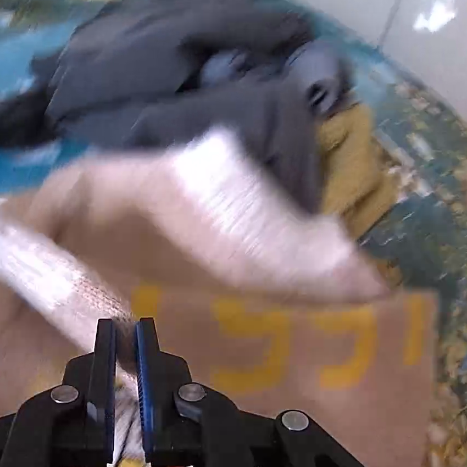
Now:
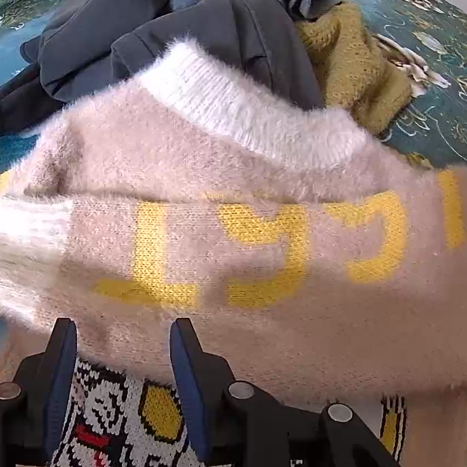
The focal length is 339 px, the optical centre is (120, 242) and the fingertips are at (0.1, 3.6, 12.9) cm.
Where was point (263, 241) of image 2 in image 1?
[248, 337]
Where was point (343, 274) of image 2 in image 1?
[313, 376]
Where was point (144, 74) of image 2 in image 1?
[177, 155]
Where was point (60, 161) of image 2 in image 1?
[63, 215]
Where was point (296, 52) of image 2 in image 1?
[309, 153]
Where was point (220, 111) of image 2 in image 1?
[239, 210]
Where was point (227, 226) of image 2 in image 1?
[218, 318]
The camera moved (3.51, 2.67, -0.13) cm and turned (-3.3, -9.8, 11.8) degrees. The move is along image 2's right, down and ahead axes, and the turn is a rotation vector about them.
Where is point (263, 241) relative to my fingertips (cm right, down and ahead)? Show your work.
In image 1: (248, 337)
Lens distortion: noticeable, but triangulation still works here
Corrected for the turn = (248, 337) rotated by (3.3, 9.8, -11.8) degrees = (334, 287)
Shift in x = 334 - 263 = 71 px
Pixels from centre = 334 - 120 = 214 px
Depth = (focal length · move right - pixels from centre · move ahead) / shift = (339 · 3.51 - 214 · (-0.13)) / 71 = (1189.89 - (-27.82)) / 71 = 1217.71 / 71 = 17.2 cm
Right of the camera ≈ 7.7 cm
Down from the camera ≈ -0.1 cm
From the fingertips = (right, down, depth) - fingertips = (7.7, -0.1, 17.2) - (0.1, 3.6, 12.9) = (7.6, -3.7, 4.3) cm
Between the fingers? no
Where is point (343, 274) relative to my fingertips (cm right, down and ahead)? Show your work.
In image 1: (313, 376)
Lens distortion: too large to triangulate
Depth by eye ≈ 14.5 cm
Right of the camera ≈ 11.4 cm
Down from the camera ≈ 1.6 cm
From the fingertips = (right, down, depth) - fingertips = (11.4, 1.6, 14.5) - (0.1, 3.6, 12.9) = (11.3, -2.0, 1.6) cm
Between the fingers? no
